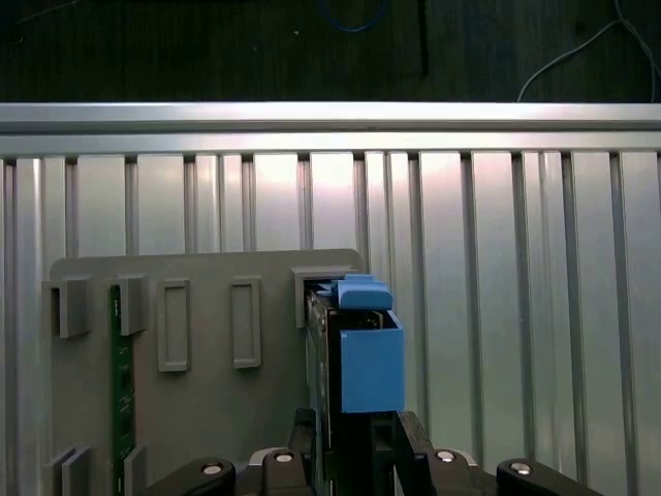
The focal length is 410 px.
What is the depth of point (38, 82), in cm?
104.4
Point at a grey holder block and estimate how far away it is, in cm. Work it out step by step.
Position in the image: (246, 286)
Edges: (246, 276), (246, 367)
Span in the image = 367 − 276 = 91 px
Physical span ≈ 5.8 cm
Distance = focal length × physical span / span in the image = 410 × 5.8 / 91 = 26.1 cm
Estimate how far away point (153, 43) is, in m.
1.069
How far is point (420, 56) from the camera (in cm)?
113.3
